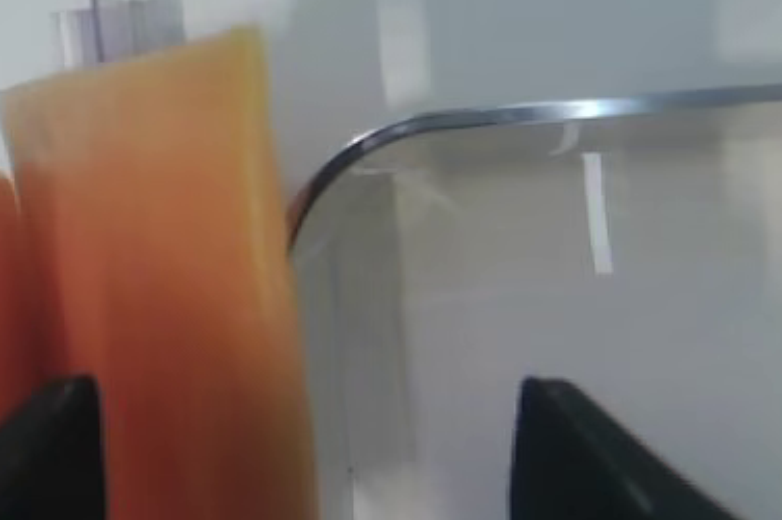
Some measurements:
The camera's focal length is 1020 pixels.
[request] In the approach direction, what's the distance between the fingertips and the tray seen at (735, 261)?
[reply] About 6.5 centimeters along the axis.
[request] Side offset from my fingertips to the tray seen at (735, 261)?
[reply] Should be 7.9 centimeters right.
